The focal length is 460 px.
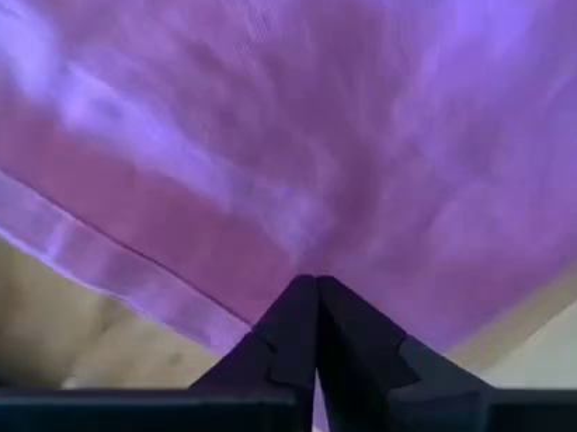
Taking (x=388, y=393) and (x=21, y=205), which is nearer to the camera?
(x=388, y=393)

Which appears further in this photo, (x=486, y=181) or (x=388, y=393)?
(x=486, y=181)

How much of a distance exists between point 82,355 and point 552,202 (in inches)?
5.36

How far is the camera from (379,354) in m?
0.068

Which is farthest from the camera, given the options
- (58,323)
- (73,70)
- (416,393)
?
(58,323)

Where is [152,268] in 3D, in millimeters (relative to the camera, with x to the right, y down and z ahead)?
(-35, 13, 115)

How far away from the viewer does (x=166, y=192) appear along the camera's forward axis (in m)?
0.107

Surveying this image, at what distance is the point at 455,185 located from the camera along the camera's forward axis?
0.106 meters

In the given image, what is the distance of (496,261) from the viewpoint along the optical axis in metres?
0.117

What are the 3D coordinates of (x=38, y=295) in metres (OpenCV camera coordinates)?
(-0.069, 0.022, 0.123)

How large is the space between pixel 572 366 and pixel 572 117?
0.258 feet

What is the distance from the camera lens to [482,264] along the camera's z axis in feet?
0.385

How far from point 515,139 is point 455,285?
0.041 metres

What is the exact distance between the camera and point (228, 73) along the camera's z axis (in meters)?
0.094

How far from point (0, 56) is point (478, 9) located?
0.317ft

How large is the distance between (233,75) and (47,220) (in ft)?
0.194

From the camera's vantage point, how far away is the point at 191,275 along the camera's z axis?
0.116m

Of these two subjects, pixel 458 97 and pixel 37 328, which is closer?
pixel 458 97

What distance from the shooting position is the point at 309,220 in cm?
11.0

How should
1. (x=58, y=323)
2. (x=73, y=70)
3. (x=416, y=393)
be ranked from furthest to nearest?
(x=58, y=323) → (x=73, y=70) → (x=416, y=393)

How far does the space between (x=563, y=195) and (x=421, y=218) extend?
0.032 meters

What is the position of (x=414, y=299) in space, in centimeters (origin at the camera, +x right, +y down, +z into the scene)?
(3.3, 2.2, 12.1)

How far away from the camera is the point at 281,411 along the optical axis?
3.5cm
